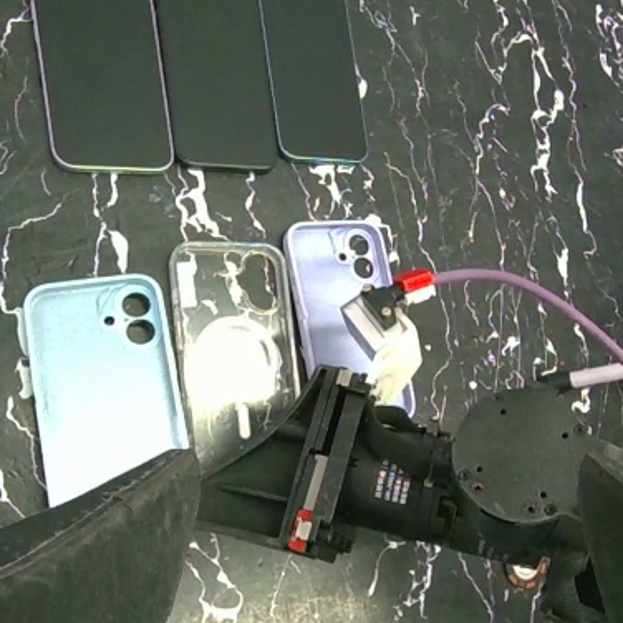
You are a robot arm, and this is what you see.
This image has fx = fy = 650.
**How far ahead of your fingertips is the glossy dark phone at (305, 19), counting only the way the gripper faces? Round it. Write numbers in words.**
forty-four centimetres

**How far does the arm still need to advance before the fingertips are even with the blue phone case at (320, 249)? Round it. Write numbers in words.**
twenty-nine centimetres

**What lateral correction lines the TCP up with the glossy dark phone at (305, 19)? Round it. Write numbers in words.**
seven centimetres to the left

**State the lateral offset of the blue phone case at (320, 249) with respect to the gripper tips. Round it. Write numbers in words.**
five centimetres to the left

